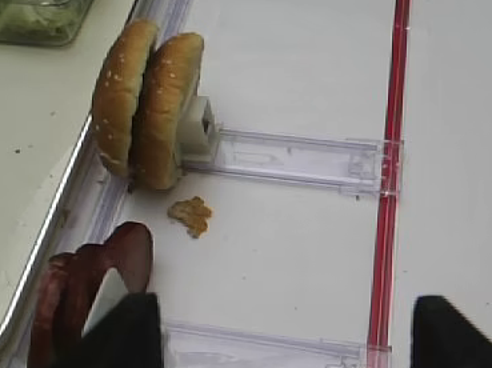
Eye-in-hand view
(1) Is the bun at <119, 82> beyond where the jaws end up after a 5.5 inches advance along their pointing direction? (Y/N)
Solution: Y.
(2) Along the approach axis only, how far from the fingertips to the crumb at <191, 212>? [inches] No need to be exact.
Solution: About 10 inches.
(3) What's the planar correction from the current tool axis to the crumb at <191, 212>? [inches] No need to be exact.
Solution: 2 inches left / 4 inches down.
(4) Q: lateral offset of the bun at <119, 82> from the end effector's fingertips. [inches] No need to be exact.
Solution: 3 inches left.
